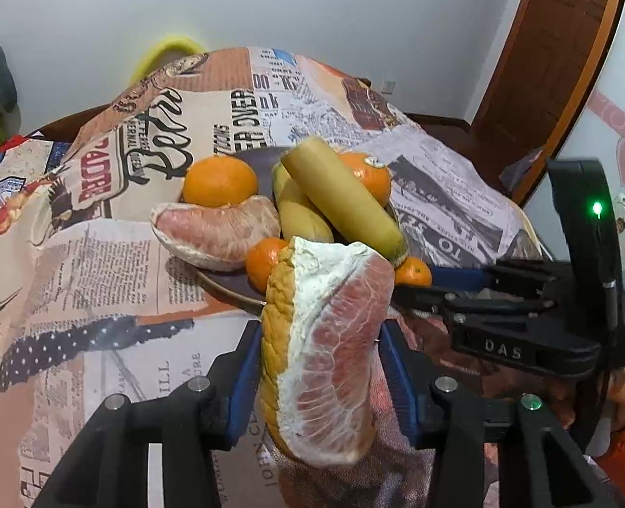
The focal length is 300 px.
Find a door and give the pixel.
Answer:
[559,53]

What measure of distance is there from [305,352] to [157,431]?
0.06 m

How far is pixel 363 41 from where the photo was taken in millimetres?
1322

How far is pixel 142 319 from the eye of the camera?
17.1 centimetres

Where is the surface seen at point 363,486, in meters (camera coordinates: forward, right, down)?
(0.122, 0.026, 0.125)

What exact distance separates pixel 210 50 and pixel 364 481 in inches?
61.01

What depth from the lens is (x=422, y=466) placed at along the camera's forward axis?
0.425ft

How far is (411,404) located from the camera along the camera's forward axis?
71 millimetres

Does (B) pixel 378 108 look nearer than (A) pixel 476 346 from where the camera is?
No

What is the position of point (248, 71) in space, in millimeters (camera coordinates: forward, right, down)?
(498, -130, -361)

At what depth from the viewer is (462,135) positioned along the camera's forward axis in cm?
199.6

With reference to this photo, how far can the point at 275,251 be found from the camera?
0.611ft

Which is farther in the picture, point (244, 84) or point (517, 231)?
point (244, 84)

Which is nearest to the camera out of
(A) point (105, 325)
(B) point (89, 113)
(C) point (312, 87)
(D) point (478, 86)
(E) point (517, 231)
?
(A) point (105, 325)

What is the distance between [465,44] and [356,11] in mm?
896

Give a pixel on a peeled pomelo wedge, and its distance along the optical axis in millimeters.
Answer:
(323, 346), 100 millimeters

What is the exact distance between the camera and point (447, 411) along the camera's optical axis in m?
0.07

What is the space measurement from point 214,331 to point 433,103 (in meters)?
2.24

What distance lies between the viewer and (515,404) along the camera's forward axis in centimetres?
6.2
